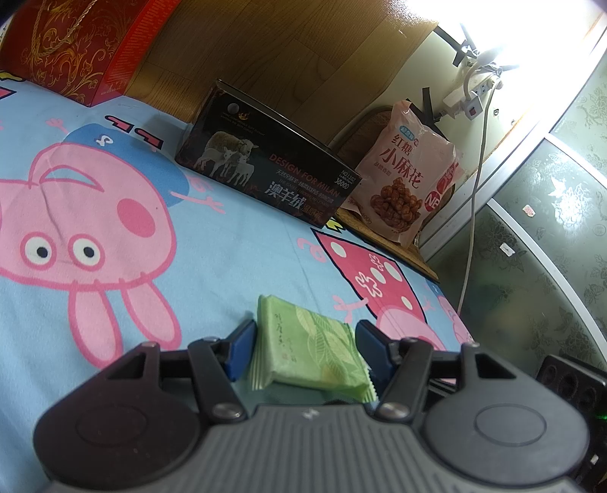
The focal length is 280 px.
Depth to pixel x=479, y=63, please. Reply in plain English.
About 33.9 cm.
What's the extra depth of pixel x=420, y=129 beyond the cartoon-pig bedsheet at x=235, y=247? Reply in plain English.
Roughly 24.6 cm.
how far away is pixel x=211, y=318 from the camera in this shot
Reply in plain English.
Roughly 14.9 cm.
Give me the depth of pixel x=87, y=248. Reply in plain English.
Around 11.7 cm.
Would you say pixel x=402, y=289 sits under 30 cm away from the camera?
No
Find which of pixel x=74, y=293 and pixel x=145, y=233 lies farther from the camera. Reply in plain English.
Pixel x=145, y=233 is further.
